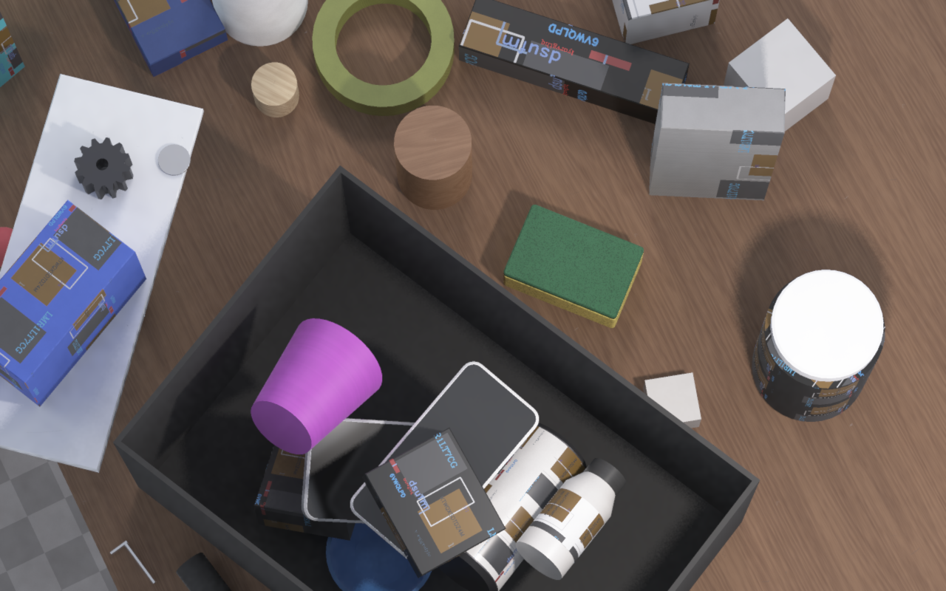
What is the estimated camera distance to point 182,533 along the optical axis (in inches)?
95.36

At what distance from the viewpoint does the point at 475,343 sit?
96.63 inches

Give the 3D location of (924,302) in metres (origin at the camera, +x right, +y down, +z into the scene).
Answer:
(0.349, 0.005, 2.464)

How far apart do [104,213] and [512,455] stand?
1.157 feet

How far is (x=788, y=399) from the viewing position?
7.817 feet

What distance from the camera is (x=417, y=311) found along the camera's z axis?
96.88 inches

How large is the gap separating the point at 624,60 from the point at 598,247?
0.15 meters

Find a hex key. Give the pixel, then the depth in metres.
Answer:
[135,558], 2.415 metres

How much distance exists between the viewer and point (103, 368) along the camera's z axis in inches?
92.16

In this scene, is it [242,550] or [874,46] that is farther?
[874,46]

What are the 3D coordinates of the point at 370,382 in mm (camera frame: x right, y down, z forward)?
(-74, 63, 2308)

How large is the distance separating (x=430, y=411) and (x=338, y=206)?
0.18m

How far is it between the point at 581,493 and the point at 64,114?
48.2cm

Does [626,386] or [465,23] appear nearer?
[626,386]

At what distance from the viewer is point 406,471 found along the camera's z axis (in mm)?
2285

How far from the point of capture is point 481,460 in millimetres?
2320

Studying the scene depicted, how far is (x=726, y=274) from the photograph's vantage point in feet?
8.10

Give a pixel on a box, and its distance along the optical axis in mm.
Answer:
(433, 502), 2284 mm
